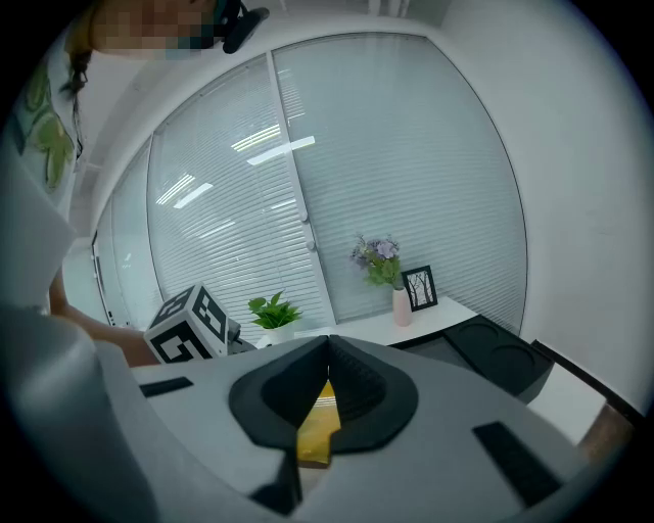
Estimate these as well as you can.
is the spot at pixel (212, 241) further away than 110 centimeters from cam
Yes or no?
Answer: No
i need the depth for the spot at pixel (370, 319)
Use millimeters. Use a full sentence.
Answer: The spot at pixel (370, 319) has a depth from the camera of 560 millimeters.
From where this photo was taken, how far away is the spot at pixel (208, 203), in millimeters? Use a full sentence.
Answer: The spot at pixel (208, 203) sits 618 millimeters from the camera.
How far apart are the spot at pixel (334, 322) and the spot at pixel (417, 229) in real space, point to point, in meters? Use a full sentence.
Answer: In the real scene, the spot at pixel (334, 322) and the spot at pixel (417, 229) are separated by 0.484 meters, point to point.
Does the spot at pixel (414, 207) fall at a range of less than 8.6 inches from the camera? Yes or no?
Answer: No
